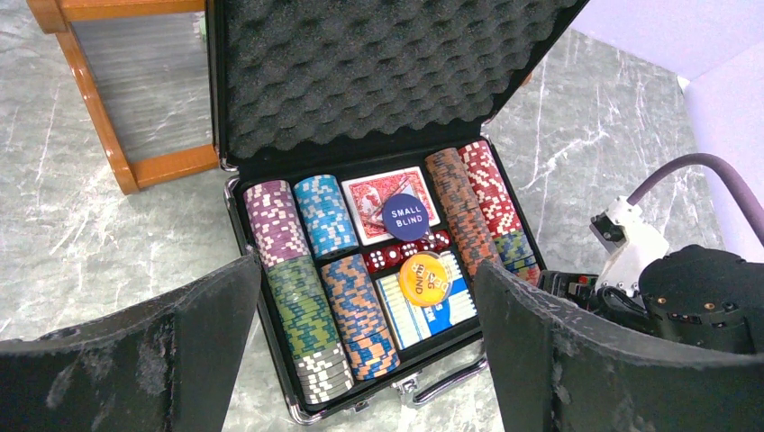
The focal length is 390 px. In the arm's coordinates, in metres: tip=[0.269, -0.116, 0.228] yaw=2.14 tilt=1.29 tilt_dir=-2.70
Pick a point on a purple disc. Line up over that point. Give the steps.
Purple disc: at (404, 211)
Spot straight below the gripper: (276, 316)
Gap right in the image ≈ 0.109 m
Gap up in the image ≈ 0.105 m
Image right, in the arm's axes = (cos(yaw), sin(yaw)) = (cos(2.14), sin(2.14)) = (-0.539, 0.842)
Image up, in the arm's axes = (-sin(yaw), cos(yaw)) = (-0.842, -0.539)
Move = gap right × image right + gap up × image up = 0.109 × (-0.539, 0.842) + 0.105 × (-0.842, -0.539) = (-0.147, 0.035) m
New position = tip + move = (0.269, -0.116) + (-0.147, 0.035) = (0.122, -0.081) m
Length of the move = √((-0.147)² + 0.035²) = 0.151 m
Lined up already (within 0.02 m)? 0.151 ≥ 0.02, so no
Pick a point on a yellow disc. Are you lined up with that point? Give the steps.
Yellow disc: at (425, 278)
Spot straight below the gripper: (276, 316)
Gap right in the image ≈ 0.131 m
Gap up in the image ≈ 0.042 m
Image right, in the arm's axes = (cos(yaw), sin(yaw)) = (cos(2.14), sin(2.14)) = (-0.539, 0.842)
Image up, in the arm's axes = (-sin(yaw), cos(yaw)) = (-0.842, -0.539)
Move = gap right × image right + gap up × image up = 0.131 × (-0.539, 0.842) + 0.042 × (-0.842, -0.539) = (-0.106, 0.088) m
New position = tip + move = (0.269, -0.116) + (-0.106, 0.088) = (0.163, -0.028) m
Length of the move = √((-0.106)² + 0.088²) = 0.138 m
Lined up (within 0.02 m)? 0.138 ≥ 0.02, so no
